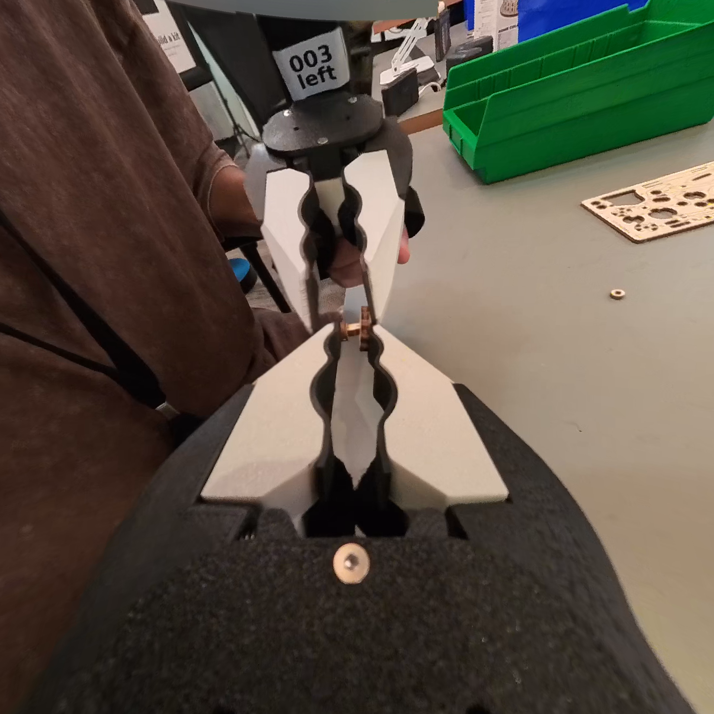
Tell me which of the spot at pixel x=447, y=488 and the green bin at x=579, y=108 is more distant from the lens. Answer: the green bin at x=579, y=108
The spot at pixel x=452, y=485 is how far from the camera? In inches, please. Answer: 2.6 inches
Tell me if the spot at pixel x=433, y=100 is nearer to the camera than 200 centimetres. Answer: yes
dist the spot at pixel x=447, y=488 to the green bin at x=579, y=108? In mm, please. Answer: 490 millimetres
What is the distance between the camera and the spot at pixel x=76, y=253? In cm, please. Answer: 17.0 centimetres
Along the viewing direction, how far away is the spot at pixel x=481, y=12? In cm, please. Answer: 78.1 centimetres
